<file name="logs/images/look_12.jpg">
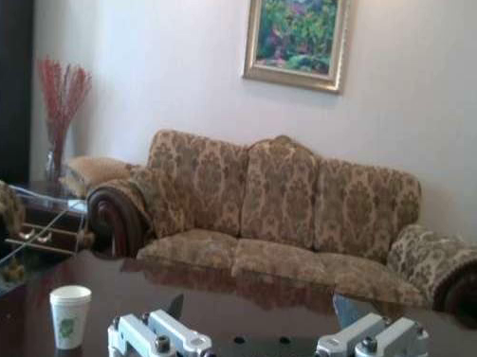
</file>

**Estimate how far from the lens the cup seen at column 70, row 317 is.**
approximately 2.2 feet

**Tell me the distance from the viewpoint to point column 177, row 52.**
approximately 8.4 feet

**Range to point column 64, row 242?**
approximately 5.9 feet

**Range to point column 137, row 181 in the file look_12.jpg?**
approximately 6.1 feet

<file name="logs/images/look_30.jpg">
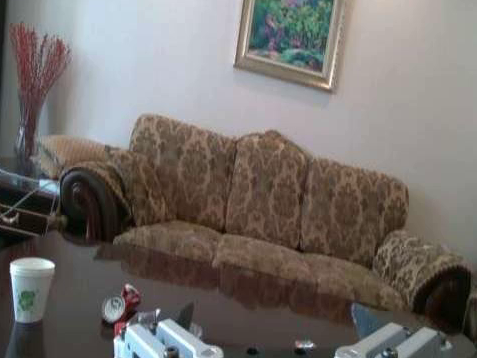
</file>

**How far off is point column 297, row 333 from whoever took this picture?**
approximately 3.1 feet

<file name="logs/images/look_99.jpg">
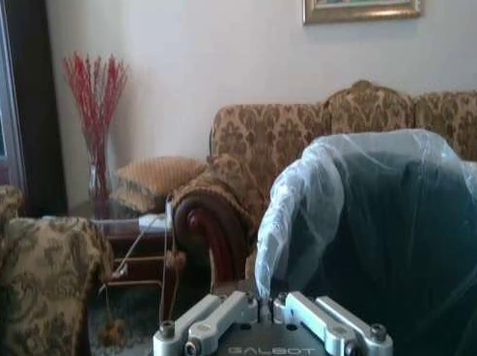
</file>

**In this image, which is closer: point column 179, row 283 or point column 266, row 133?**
point column 179, row 283

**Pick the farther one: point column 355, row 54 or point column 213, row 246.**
point column 355, row 54

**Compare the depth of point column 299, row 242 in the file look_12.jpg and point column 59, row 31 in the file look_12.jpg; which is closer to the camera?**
point column 299, row 242 in the file look_12.jpg

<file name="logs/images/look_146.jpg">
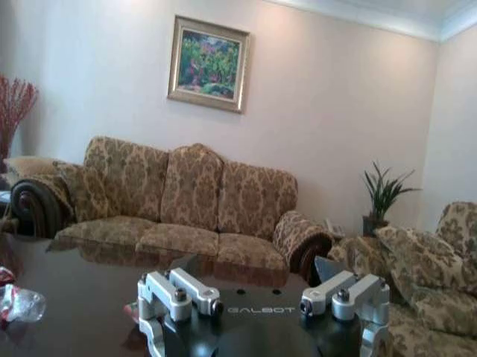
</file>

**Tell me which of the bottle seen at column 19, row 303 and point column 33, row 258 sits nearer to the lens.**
the bottle seen at column 19, row 303

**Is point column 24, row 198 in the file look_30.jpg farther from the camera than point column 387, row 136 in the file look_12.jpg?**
no

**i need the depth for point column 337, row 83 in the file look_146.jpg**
approximately 8.9 feet

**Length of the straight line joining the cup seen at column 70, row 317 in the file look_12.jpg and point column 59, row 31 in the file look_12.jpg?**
approximately 8.2 feet

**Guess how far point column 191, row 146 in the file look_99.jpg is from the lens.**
approximately 7.3 feet

